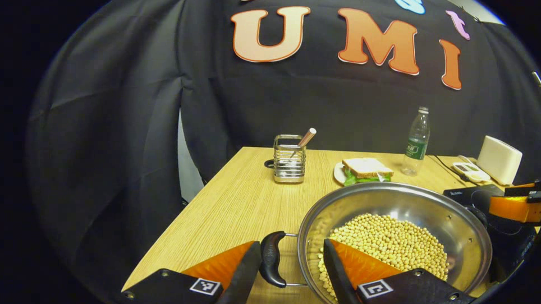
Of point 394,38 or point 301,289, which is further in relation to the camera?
point 394,38

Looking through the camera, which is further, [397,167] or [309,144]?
[309,144]

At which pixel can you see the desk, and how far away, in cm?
(247, 205), 32.3 cm

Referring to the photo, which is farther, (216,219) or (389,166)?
(389,166)

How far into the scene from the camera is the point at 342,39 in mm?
504

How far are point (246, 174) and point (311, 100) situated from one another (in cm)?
42.3

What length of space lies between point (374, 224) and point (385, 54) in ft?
2.203

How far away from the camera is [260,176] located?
428mm

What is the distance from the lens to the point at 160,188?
58.4cm

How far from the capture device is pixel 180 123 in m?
0.682

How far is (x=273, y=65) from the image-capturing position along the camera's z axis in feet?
2.038

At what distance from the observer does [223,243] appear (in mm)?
231

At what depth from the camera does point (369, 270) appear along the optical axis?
7.9 cm

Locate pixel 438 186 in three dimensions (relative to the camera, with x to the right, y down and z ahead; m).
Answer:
(0.464, 0.107, 0.326)

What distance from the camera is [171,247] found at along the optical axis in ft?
0.683

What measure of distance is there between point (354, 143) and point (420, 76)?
452mm

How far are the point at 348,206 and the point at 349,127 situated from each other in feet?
1.641

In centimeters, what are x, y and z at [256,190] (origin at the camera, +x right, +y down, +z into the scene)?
(-3.2, 9.3, 37.2)
